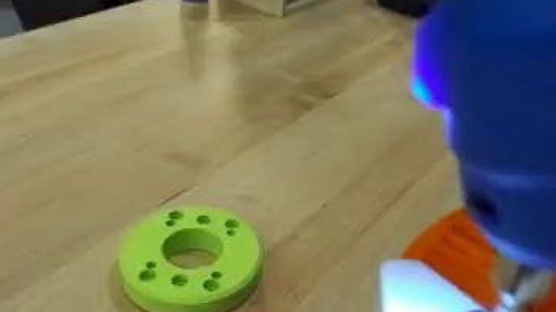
> Estimate, in the real 3D scene, the distance from the surface at (x=117, y=204) to the surface at (x=25, y=280). Measure in mm. Just the number.
86
> Is the surface at (x=309, y=193) less than 340 millimetres away from where the picture was taken? Yes or no?
No
> How far does the camera sit from the surface at (x=117, y=204) (mm)? Just the number.
434
> How far away from the viewer does the surface at (x=361, y=27) sit (mm)? Just the number.
777
> How far does the surface at (x=522, y=275) lie from the point of view of this shot (mm)? Just the number.
107
> Tell me how far into the scene the surface at (x=199, y=255) sits, measured from the camera. Measure in mm. Just the number.
390
